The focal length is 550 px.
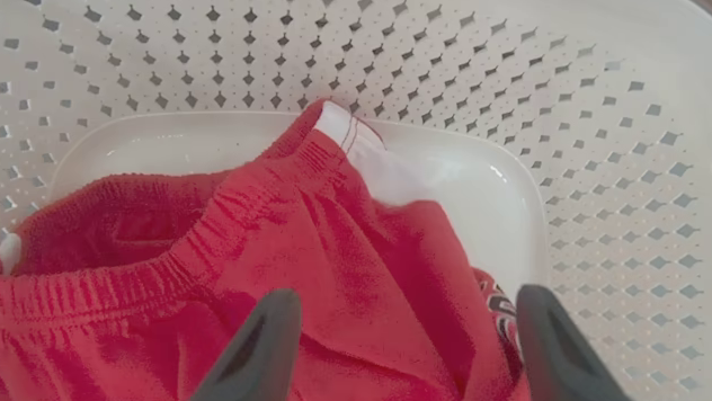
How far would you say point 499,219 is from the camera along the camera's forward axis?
25.2 cm

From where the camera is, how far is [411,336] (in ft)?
0.431

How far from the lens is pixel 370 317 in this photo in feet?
0.441

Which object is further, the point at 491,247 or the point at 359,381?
the point at 491,247

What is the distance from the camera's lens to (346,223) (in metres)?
0.149

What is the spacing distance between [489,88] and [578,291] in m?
0.091

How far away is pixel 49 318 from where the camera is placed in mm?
145

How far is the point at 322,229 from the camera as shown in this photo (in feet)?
0.489

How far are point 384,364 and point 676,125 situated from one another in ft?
0.415

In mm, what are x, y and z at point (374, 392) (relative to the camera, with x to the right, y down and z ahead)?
(4, 45, 127)

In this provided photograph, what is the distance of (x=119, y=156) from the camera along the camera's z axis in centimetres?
24.3

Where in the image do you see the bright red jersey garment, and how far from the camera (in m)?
(138, 337), 0.142 m

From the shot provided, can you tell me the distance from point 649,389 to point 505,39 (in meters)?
0.135

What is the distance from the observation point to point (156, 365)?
140 mm

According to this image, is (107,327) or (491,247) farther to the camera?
(491,247)

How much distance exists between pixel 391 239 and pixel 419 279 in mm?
15

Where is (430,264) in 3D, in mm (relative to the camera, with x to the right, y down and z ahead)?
(20, 17, 146)
